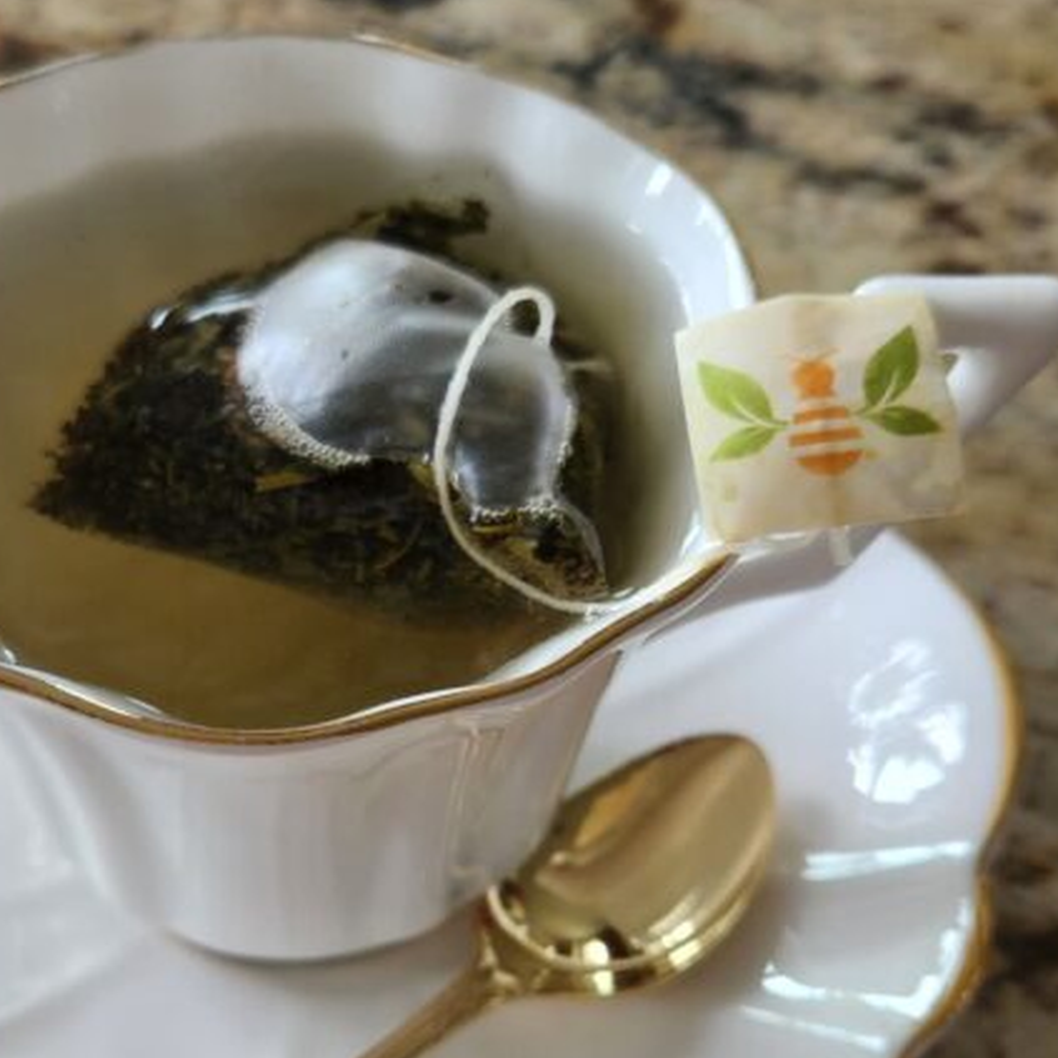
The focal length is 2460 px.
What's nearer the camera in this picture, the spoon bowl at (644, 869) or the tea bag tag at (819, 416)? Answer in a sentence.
The nearer one is the tea bag tag.
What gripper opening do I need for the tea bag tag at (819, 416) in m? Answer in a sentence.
That'd be about 0.024 m.
